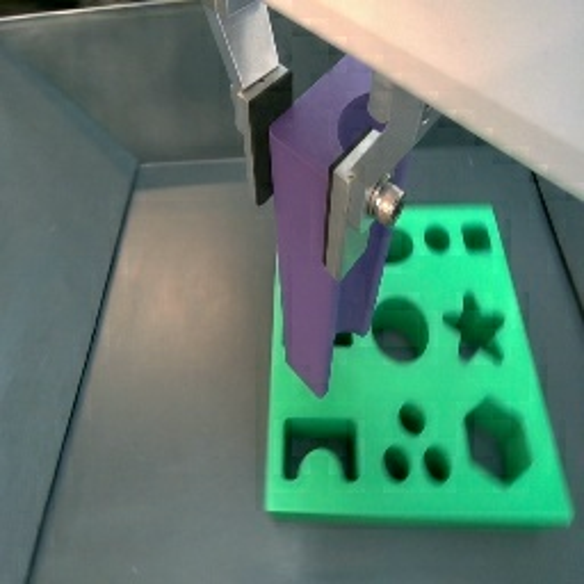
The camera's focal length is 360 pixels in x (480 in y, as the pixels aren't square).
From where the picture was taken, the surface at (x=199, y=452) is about 0.345 metres away.
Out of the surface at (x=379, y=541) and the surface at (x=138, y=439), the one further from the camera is the surface at (x=138, y=439).
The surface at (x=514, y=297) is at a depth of 0.332 metres.
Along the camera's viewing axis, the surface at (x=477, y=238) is 0.377 metres out.
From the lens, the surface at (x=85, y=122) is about 0.473 metres away.
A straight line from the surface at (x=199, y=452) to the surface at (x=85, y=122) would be 0.365 metres long.
